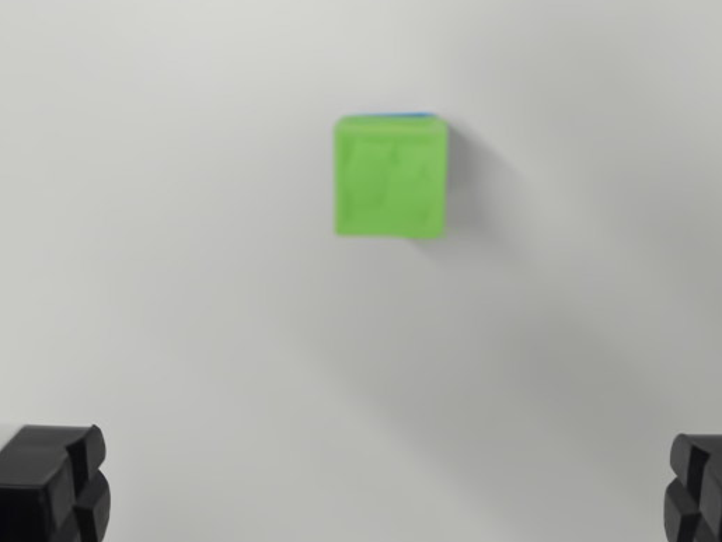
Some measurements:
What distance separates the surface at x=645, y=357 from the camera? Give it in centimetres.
approx. 47.1 centimetres

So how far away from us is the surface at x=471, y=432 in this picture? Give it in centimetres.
approx. 49.3 centimetres

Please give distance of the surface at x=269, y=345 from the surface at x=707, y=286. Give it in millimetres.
approx. 292 millimetres

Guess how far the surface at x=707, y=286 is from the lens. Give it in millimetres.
approx. 455 millimetres

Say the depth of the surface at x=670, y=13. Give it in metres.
approx. 0.409 metres

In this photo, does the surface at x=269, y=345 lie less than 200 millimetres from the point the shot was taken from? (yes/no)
no

